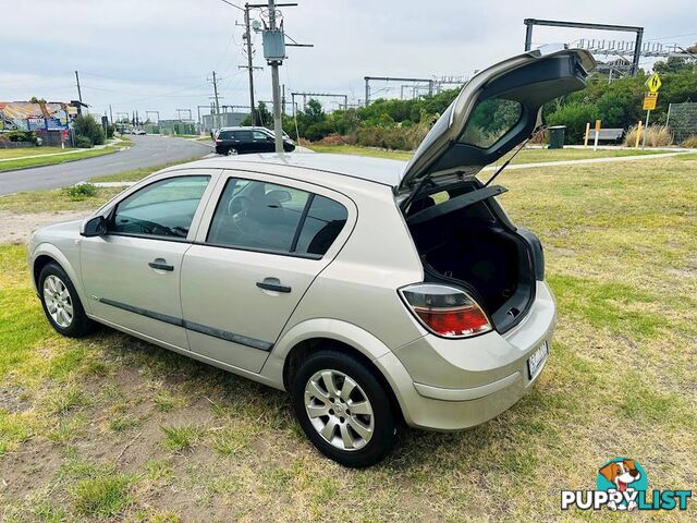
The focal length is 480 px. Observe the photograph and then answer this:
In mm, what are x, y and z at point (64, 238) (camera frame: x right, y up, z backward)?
(-2220, 183, -3773)

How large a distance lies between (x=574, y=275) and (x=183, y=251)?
4.28 meters

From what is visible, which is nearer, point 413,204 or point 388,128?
point 413,204

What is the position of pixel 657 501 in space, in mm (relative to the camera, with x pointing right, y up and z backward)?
(1497, -1164, -2338)

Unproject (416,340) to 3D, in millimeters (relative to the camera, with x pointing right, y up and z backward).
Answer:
(308, -357, -2180)

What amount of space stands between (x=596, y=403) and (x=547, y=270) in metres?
2.66

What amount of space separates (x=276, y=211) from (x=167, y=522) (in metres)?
1.65

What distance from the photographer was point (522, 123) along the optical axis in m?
2.84

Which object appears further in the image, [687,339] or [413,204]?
[687,339]

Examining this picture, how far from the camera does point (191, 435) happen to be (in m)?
2.80

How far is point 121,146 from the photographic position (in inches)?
2064

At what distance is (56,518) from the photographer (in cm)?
225

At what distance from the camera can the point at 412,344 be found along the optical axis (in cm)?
219

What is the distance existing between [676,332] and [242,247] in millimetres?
3570

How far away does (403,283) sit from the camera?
2.22 m

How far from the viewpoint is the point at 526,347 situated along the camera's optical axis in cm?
247

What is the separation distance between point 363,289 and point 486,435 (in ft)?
4.13

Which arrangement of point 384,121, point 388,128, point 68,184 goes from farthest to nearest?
point 384,121
point 388,128
point 68,184

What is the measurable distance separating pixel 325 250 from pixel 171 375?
1.77m

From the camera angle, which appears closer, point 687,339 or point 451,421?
point 451,421

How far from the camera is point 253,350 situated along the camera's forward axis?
9.05 feet

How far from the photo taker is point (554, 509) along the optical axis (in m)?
2.29

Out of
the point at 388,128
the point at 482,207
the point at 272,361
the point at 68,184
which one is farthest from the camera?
the point at 388,128
